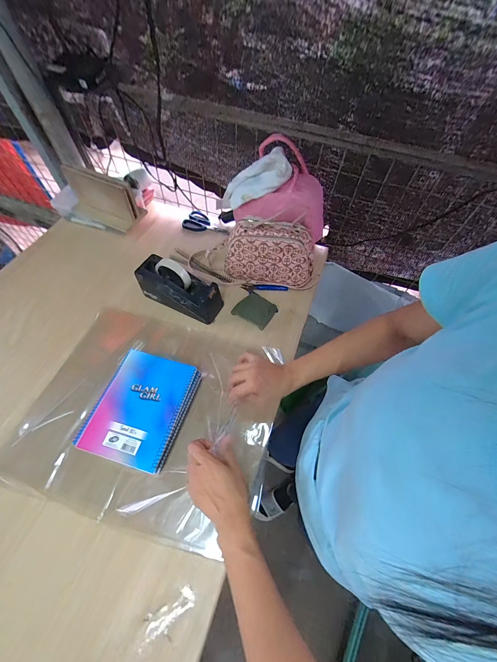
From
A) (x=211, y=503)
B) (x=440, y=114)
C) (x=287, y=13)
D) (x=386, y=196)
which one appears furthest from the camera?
(x=386, y=196)

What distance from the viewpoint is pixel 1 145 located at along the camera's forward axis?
990 millimetres

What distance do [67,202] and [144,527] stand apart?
0.894 m

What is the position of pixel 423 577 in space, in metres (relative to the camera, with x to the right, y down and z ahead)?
(0.106, 0.150, 0.161)

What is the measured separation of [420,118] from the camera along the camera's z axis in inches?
23.78

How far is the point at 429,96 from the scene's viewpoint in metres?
0.587

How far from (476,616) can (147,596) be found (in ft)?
1.561

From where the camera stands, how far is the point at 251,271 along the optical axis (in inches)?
28.03

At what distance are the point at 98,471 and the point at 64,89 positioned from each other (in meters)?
1.010

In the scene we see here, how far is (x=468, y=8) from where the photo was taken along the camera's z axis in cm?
48.5

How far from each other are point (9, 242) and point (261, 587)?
7.419 feet

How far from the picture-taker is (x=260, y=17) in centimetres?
51.5

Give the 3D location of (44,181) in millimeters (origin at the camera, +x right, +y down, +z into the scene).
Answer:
(-822, -604, 1070)

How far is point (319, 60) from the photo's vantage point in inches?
22.19

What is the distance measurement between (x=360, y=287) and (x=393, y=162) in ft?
1.295

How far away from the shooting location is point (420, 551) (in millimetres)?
167

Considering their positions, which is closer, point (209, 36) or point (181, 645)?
point (181, 645)

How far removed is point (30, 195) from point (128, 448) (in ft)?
4.294

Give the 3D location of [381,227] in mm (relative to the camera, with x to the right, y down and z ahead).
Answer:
(402, -311, 798)

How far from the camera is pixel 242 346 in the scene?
640mm

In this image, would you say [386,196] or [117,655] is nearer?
[117,655]

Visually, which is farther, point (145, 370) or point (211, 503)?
point (145, 370)

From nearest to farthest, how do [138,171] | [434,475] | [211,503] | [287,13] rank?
[434,475]
[211,503]
[287,13]
[138,171]
